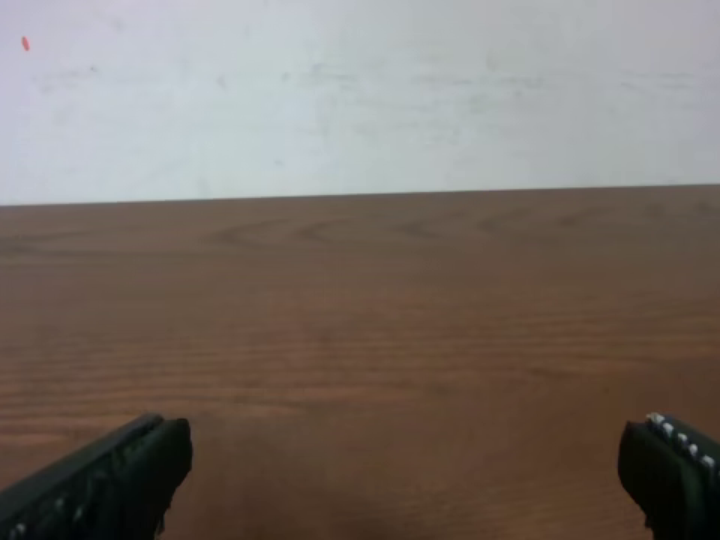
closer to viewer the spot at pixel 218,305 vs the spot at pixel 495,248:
spot at pixel 218,305
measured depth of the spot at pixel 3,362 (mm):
352
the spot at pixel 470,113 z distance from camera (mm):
580
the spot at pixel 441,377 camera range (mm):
340
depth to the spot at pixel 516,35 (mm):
541
